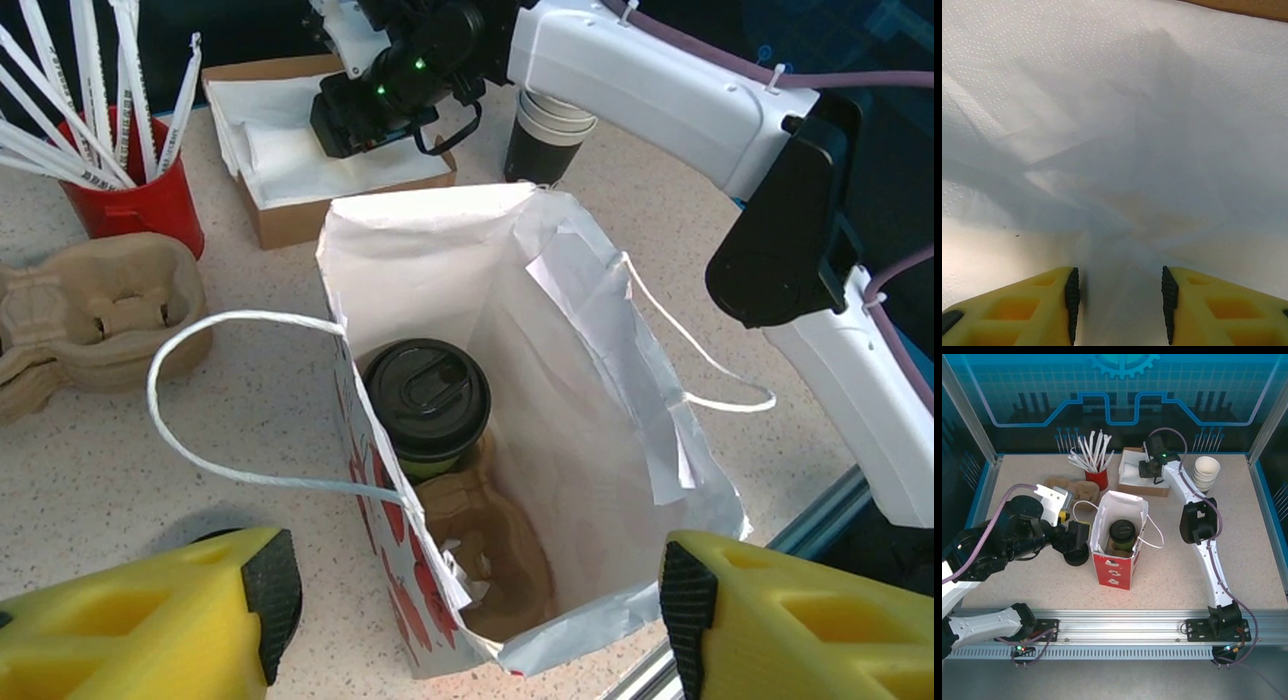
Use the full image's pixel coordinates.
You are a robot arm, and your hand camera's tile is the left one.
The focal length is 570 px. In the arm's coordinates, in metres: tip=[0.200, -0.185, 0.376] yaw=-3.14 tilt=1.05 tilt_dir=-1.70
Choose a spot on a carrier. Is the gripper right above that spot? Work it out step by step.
Carrier: at (489, 547)
Where the gripper would land: (353, 669)
Error right in the picture ≈ 0.091 m
Error up in the picture ≈ 0.083 m
Picture right, in the arm's axes = (cos(yaw), sin(yaw)) = (cos(-3.14), sin(-3.14)) = (-1.000, -0.002)
Picture up, in the arm's axes = (-sin(yaw), cos(yaw)) = (0.002, -1.000)
Move = error right × picture right + error up × picture up = 0.091 × (-1.000, -0.002) + 0.083 × (0.002, -1.000) = (-0.091, -0.083) m
Goal = tip + move = (0.200, -0.185) + (-0.091, -0.083) = (0.109, -0.268) m
Distance to move = √((-0.091)² + (-0.083)²) = 0.123 m
Lined up (within 0.02 m)? 0.123 ≥ 0.02, so no
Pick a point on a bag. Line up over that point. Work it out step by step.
Bag: at (584, 338)
Where the gripper would land: (353, 669)
Error right in the picture ≈ 0.097 m
Error up in the picture ≈ 0.155 m
Picture right, in the arm's axes = (cos(yaw), sin(yaw)) = (cos(-3.14), sin(-3.14)) = (-1.000, -0.002)
Picture up, in the arm's axes = (-sin(yaw), cos(yaw)) = (0.002, -1.000)
Move = error right × picture right + error up × picture up = 0.097 × (-1.000, -0.002) + 0.155 × (0.002, -1.000) = (-0.097, -0.155) m
Goal = tip + move = (0.200, -0.185) + (-0.097, -0.155) = (0.103, -0.340) m
Distance to move = √((-0.097)² + (-0.155)²) = 0.183 m
Lined up to begin with (within 0.02 m)? 0.183 ≥ 0.02, so no
